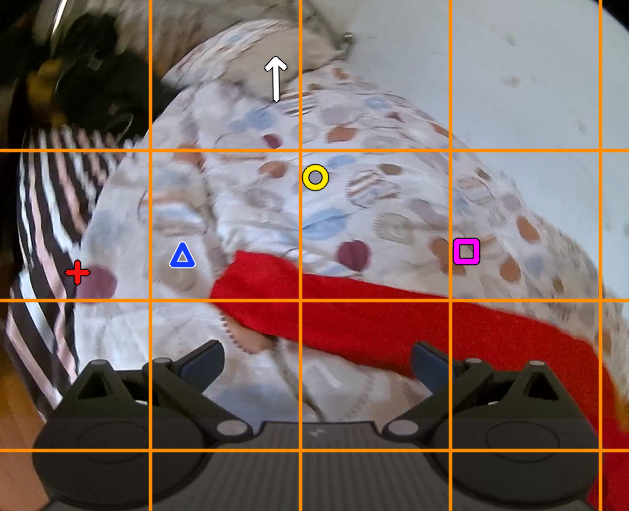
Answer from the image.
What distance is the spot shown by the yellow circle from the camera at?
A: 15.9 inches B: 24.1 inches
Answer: A: 15.9 inches
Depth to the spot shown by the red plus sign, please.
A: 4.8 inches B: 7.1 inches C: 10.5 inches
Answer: B: 7.1 inches
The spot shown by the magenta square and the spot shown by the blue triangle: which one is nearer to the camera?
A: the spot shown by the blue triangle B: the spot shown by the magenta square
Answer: A: the spot shown by the blue triangle
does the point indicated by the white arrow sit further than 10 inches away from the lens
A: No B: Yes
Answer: B: Yes
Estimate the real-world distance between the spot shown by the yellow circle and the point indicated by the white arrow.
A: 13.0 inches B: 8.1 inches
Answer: A: 13.0 inches
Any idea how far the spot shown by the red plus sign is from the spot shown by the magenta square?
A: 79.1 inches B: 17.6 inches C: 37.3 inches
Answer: B: 17.6 inches
